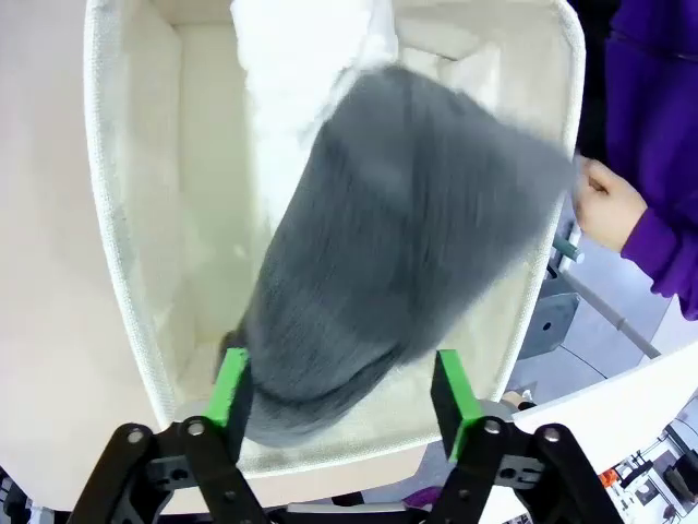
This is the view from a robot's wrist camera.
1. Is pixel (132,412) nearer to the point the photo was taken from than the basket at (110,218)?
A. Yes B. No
B
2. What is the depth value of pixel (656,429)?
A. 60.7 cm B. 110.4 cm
B
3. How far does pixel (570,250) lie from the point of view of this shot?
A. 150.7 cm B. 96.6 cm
A
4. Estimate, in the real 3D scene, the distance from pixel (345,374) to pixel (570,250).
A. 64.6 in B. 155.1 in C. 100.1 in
A
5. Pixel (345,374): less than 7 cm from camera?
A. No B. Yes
A
